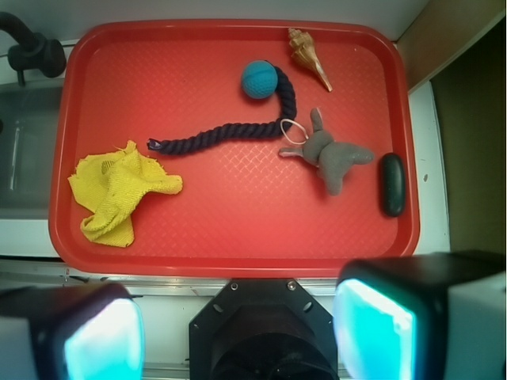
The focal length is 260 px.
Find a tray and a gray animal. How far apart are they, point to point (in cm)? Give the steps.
Tray: pixel (238, 229), depth ≈ 29.4 cm
Gray animal: pixel (332, 154), depth ≈ 25.8 cm
Gap in the image plane ≈ 12.3 cm
Depth gap = 29.4 - 25.8 = 3.6 cm
Straight-line distance = √(gap in the image plane² + depth gap²) = √(12.3² + 3.6²) = 12.8 cm
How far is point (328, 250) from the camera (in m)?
0.29
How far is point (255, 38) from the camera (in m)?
0.32
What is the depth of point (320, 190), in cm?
29.9
